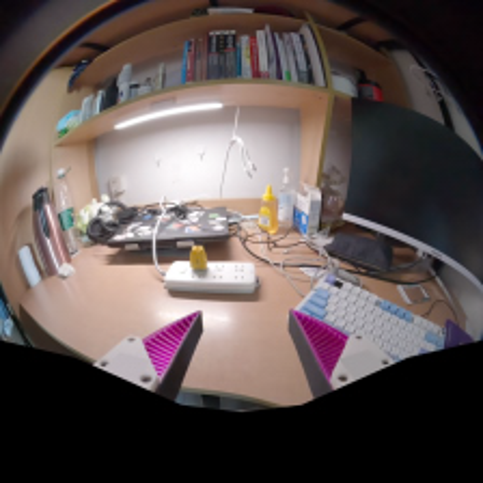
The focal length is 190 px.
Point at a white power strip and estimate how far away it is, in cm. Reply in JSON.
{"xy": [212, 277], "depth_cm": 35.2}
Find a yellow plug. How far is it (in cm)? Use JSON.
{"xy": [199, 257], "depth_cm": 35.8}
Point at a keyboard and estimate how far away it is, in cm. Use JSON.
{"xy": [367, 315], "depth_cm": 23.1}
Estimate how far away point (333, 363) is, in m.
0.070
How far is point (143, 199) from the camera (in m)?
0.849
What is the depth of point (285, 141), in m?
0.764
